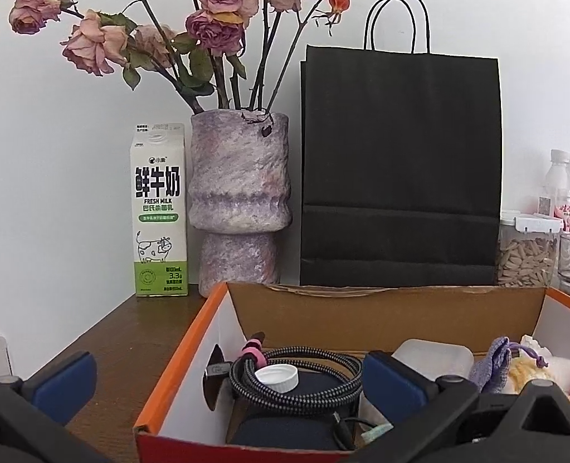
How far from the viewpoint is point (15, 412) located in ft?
0.220

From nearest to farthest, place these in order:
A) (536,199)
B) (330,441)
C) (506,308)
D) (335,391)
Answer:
1. (330,441)
2. (335,391)
3. (506,308)
4. (536,199)

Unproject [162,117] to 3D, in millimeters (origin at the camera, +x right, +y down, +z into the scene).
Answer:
(-184, -176, 601)

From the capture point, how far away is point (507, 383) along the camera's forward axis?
21.2cm

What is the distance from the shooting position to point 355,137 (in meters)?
0.489

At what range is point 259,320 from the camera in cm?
36.9

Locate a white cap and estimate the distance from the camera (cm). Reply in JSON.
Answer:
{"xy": [276, 376], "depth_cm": 25.7}

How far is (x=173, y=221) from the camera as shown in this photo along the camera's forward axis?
527mm

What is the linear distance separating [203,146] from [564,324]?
0.441 m

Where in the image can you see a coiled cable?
[306, 378]

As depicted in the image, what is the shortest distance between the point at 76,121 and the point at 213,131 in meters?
0.293

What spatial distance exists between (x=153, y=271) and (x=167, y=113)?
0.243 metres

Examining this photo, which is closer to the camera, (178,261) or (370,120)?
(370,120)

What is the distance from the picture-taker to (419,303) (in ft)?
1.189

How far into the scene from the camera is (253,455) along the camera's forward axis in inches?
5.49

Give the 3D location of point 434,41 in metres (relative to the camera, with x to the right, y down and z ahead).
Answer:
(0.235, -0.288, 0.561)

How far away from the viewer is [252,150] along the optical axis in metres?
0.482

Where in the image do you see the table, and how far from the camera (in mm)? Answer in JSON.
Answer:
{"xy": [127, 352], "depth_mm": 367}

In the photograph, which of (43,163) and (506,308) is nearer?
(506,308)

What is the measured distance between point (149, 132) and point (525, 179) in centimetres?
57.1
